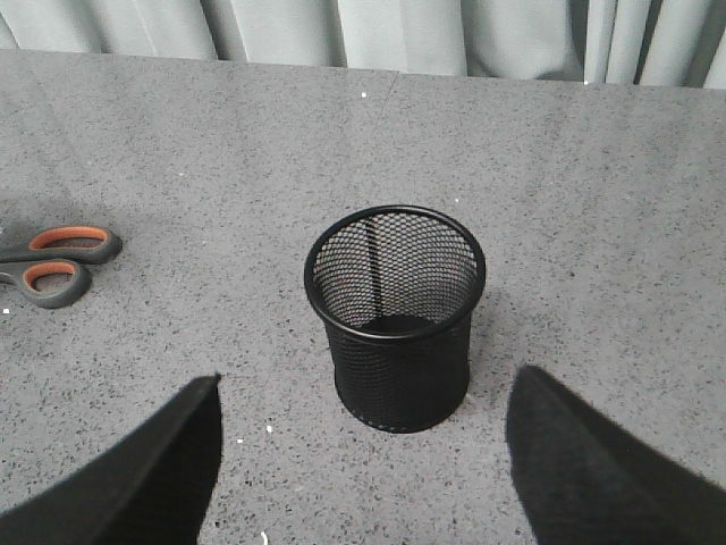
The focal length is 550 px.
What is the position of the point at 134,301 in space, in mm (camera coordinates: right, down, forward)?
(-165, 29, 395)

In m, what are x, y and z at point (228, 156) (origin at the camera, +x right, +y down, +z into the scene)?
(-0.127, -0.095, 0.507)

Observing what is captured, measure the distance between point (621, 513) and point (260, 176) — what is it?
44.4 centimetres

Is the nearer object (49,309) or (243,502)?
(243,502)

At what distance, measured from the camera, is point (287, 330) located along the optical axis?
0.366 meters

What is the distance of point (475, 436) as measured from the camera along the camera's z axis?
1.011 feet

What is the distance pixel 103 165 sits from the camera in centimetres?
51.2

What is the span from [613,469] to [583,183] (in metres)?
0.405

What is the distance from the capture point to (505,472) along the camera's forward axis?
0.293 m

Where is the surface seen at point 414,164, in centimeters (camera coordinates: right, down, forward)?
(4.1, -8.3, 47.9)

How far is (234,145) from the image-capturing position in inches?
20.39

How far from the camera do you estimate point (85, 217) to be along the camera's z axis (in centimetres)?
46.5

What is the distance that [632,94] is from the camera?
52.0 cm

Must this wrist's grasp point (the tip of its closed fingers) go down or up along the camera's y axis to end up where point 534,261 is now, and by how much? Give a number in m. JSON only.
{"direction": "up", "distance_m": 0.031}

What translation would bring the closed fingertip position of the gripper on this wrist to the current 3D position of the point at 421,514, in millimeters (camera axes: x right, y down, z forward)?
(27, 96, 165)

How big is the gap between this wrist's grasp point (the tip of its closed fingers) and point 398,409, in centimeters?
18.5

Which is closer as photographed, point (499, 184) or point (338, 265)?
point (338, 265)

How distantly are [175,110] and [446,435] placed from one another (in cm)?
43.0

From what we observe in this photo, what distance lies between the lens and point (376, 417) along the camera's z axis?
1.008 feet

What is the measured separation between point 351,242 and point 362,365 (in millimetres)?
67

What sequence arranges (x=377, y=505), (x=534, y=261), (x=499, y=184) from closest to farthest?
(x=377, y=505) → (x=534, y=261) → (x=499, y=184)

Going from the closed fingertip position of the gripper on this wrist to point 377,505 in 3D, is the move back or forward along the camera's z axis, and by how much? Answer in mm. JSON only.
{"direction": "forward", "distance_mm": 169}

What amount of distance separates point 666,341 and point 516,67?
0.355 metres

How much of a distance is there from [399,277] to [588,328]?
125 mm

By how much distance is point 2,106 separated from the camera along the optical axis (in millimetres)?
599

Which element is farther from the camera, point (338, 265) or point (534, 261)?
point (534, 261)

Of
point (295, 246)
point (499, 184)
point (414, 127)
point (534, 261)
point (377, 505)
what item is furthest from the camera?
point (414, 127)
